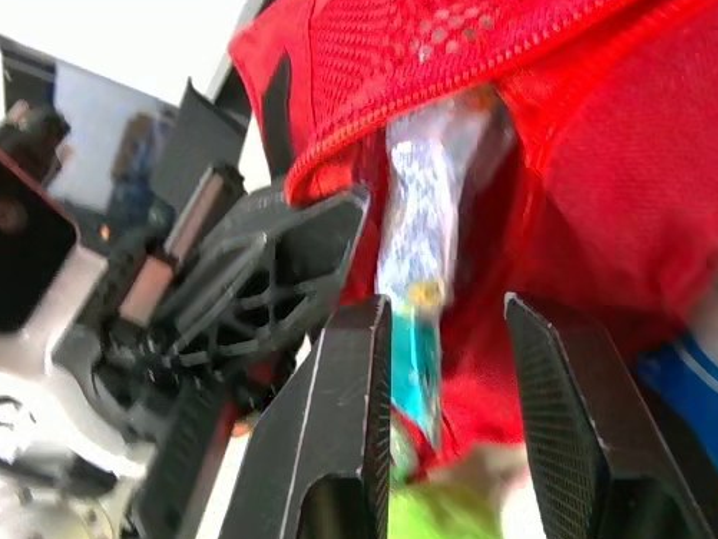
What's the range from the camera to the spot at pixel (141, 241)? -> Roughly 15.0 centimeters.
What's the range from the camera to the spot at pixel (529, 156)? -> Roughly 9.3 centimeters.
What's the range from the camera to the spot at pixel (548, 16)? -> Roughly 7.6 centimeters.
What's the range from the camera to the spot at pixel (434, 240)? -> Roughly 10.0 centimeters.
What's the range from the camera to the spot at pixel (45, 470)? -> Roughly 21.2 centimeters.
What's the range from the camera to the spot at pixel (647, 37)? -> Roughly 7.3 centimeters.
